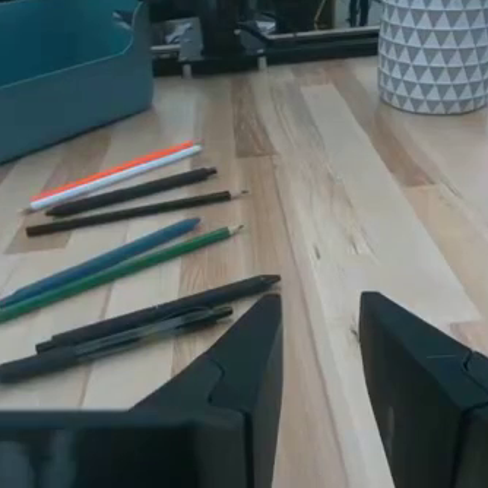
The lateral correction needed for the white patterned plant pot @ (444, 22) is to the right.
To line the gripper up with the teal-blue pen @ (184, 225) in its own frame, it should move 8.0 centimeters left and 6.9 centimeters down.
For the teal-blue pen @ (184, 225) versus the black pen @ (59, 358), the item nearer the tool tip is the black pen.
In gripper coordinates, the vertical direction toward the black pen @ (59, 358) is down.
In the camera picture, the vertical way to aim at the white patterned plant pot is up.
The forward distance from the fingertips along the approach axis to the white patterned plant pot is 39.9 centimeters.
